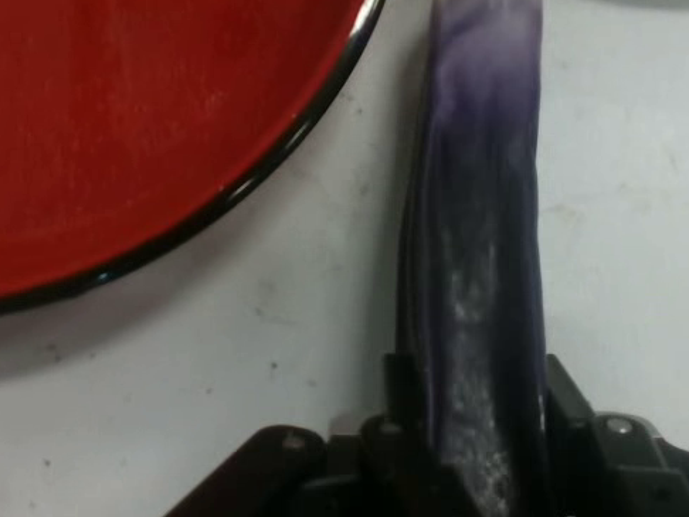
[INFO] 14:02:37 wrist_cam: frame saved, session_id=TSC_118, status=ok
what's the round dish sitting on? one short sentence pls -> It's sitting on a white, slightly speckled surface.
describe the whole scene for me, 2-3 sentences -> A long dark purple object, which looks like an eggplant, lies between black gripper fingers at the bottom of the view. To its left is part of a red dish with a black rim. Both are on a white surface with small dark specks.
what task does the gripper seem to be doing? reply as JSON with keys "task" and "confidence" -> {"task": "grasping or handling a long purple object", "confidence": "medium"}
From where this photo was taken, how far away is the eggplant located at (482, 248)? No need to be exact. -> 176 millimetres
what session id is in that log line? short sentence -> The session id is TSC_118.
